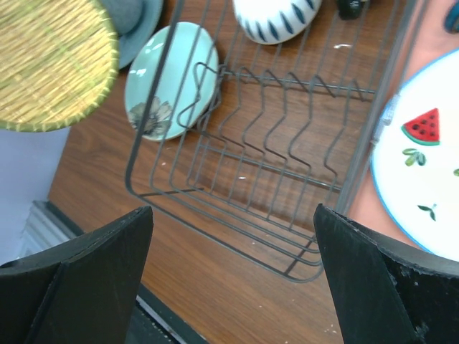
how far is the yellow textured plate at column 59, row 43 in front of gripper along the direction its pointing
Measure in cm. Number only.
20.5

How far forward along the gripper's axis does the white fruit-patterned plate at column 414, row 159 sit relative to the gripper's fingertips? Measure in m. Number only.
0.101

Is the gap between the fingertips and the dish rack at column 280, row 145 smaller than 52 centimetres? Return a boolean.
True

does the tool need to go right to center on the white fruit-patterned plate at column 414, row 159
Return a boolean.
True

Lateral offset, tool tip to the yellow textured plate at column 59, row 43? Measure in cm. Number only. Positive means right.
-17.9

